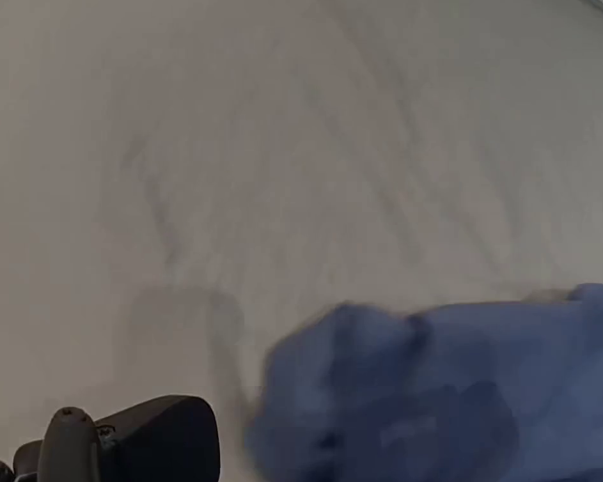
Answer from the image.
between the surface at (415, 286) and the surface at (293, 53) which is further from camera Answer: surface at (293, 53)
What's the depth to the surface at (548, 290) (cm)? Leave out the unit. Answer: 16.5
What's the depth of the surface at (174, 287) in this frame (cm)? Leave out the unit. Answer: 13.4
For this image, determine the depth of the surface at (133, 210). In cm, please. Leave out the unit. Answer: 14.4
Tell me how far into the scene the surface at (166, 275) sits, measured from the camera. In cm, please. Leave out the unit. Answer: 13.6
From where this photo was taken, how far away is the surface at (258, 232) (cm)? Leave out the unit. Answer: 15.1
dist the surface at (166, 275) to the surface at (415, 286) (cm)? Leave out the unit. Answer: 10.3
Please estimate how far the surface at (548, 290) lies from the surface at (293, 53). In cm, please. Leave out the unit. Answer: 20.7
